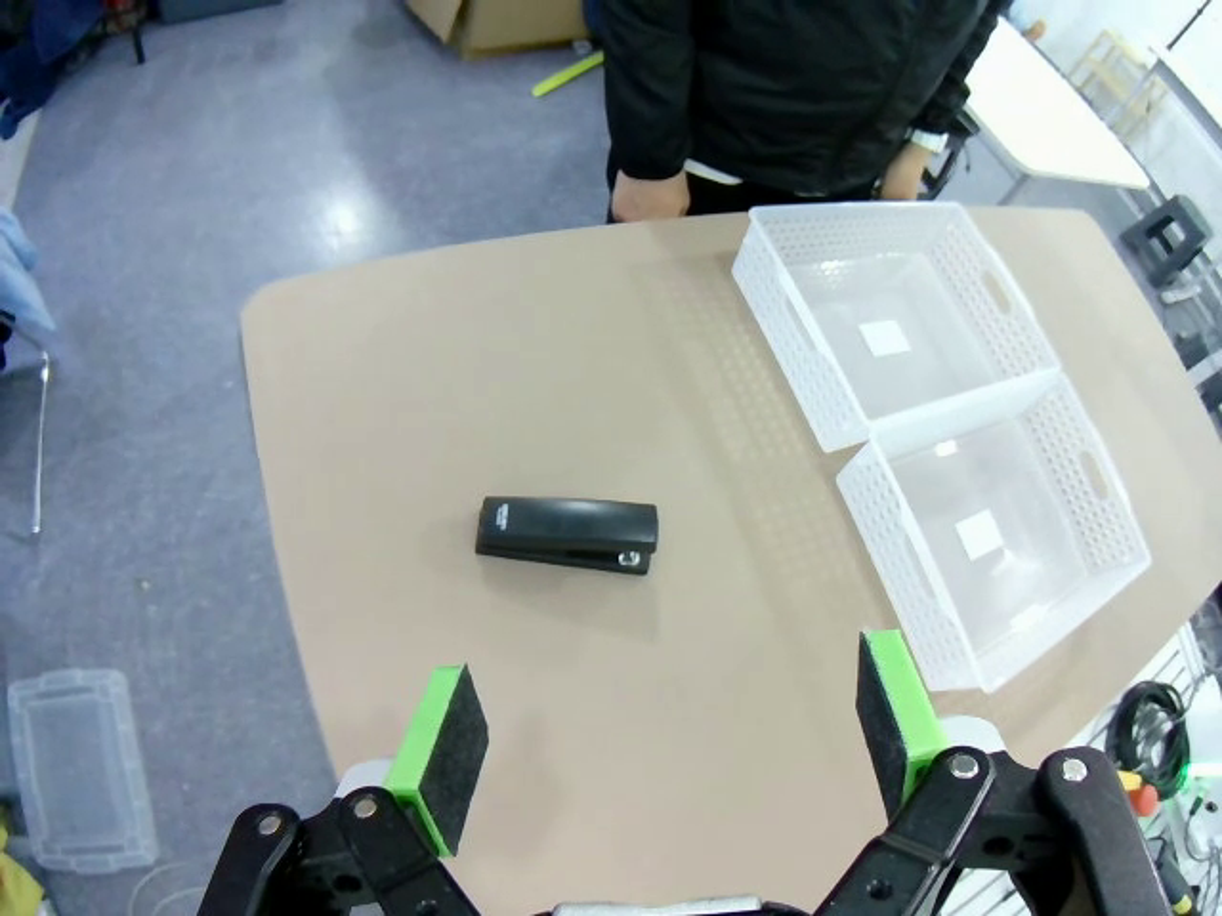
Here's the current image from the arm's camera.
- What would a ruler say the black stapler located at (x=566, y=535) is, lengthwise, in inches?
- 4.4 inches
